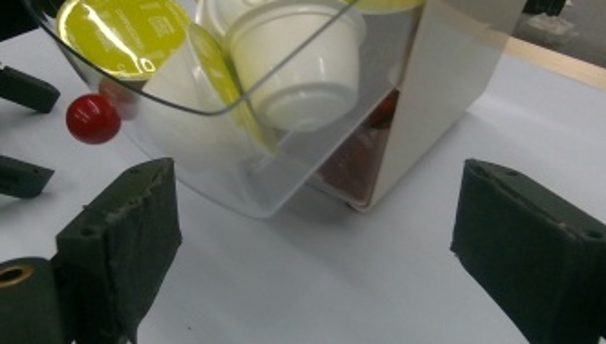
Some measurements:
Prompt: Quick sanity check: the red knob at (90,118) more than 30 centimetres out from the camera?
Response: No.

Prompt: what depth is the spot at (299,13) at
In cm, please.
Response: Approx. 12.6 centimetres.

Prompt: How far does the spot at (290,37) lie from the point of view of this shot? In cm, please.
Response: Approx. 12.6 centimetres.

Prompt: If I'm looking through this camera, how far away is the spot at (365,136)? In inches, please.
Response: Approx. 7.5 inches.

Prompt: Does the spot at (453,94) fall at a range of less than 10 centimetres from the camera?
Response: No.

